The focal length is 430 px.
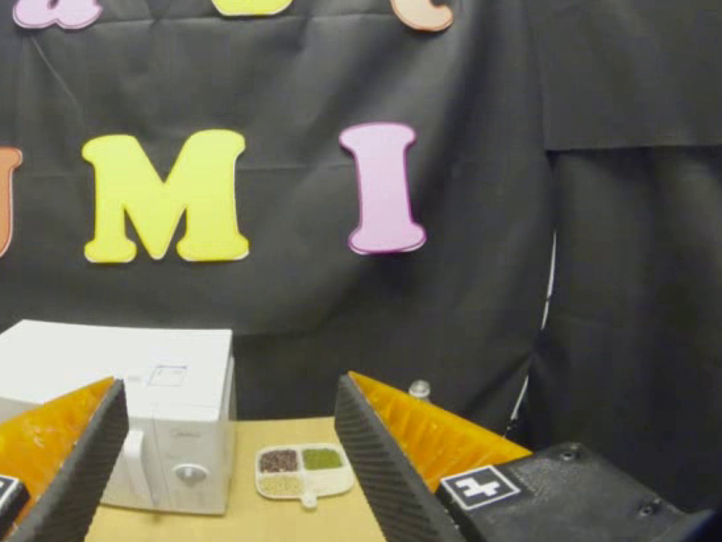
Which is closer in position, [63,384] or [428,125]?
[63,384]

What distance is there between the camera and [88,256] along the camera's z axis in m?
0.771

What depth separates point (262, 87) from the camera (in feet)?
2.684

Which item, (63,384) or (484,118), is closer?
(63,384)

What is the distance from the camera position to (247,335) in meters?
0.902

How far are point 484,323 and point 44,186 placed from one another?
1.111 m

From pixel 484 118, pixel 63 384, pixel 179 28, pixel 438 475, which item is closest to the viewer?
pixel 438 475

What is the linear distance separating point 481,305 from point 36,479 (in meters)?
1.038

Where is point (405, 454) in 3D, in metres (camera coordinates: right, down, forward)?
(0.016, 0.056, 0.107)

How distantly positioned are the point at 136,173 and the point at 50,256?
29.5 centimetres

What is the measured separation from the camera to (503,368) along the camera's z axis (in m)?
1.102

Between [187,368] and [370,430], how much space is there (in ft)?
1.773

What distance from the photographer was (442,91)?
0.888 meters

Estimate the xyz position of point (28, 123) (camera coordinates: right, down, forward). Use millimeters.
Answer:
(-705, -361, 650)

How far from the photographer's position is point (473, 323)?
1.042 meters

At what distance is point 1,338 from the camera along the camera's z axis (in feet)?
1.800

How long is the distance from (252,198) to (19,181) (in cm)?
53.8

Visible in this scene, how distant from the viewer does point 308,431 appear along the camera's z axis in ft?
2.664

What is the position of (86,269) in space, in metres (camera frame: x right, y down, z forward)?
(-0.587, 0.011, 0.775)

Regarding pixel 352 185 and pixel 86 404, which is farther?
pixel 352 185

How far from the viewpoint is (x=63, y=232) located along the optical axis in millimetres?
741

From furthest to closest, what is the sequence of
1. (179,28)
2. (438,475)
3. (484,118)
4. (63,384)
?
(484,118), (179,28), (63,384), (438,475)

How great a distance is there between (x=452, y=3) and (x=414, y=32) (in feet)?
0.563
